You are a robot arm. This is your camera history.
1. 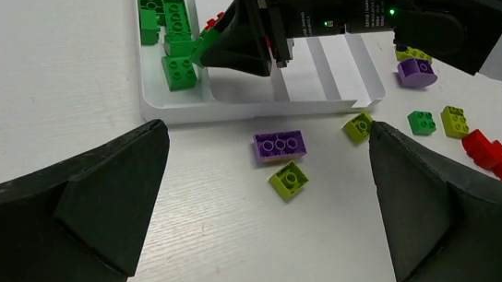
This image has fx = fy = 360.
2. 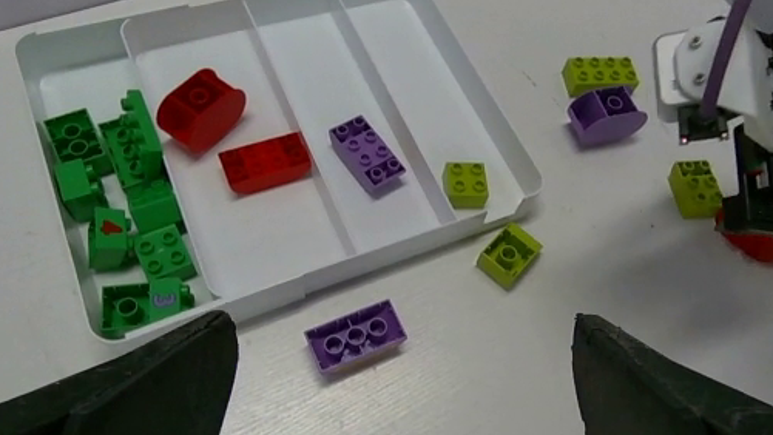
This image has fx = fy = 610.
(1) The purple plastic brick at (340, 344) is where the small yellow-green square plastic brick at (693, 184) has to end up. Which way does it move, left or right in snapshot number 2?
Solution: left
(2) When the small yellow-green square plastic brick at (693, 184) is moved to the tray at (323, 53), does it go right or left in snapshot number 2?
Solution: left
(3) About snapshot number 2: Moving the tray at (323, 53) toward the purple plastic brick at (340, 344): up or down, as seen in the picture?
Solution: down
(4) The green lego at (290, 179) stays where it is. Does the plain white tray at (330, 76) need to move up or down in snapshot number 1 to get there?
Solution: down
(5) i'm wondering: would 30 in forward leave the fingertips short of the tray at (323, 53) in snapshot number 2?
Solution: no
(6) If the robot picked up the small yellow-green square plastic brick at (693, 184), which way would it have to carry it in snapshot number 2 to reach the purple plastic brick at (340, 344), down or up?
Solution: down
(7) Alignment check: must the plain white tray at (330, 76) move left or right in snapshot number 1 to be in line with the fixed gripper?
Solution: left
